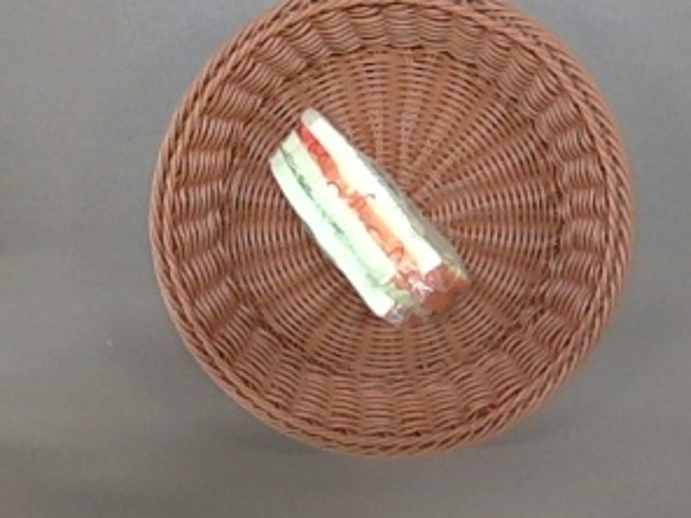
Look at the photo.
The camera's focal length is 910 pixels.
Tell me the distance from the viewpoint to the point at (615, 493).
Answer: around 62.8 cm
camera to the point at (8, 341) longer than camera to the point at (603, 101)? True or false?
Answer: true
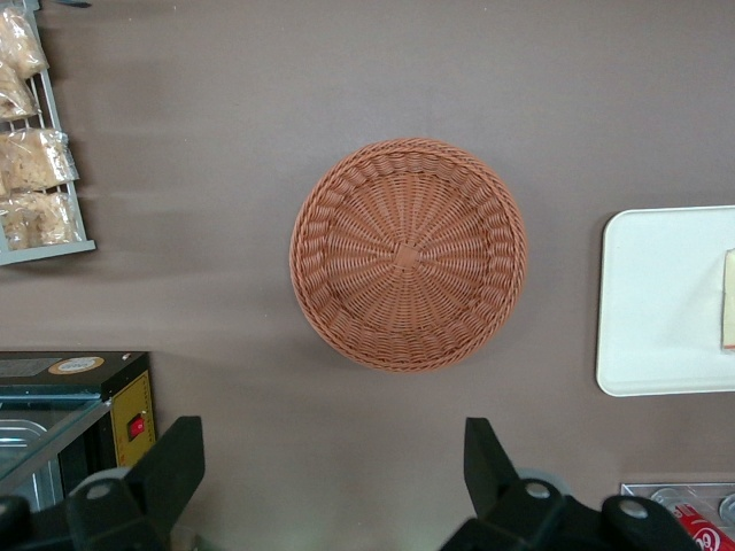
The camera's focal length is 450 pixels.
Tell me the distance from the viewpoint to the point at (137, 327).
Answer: around 62.6 cm
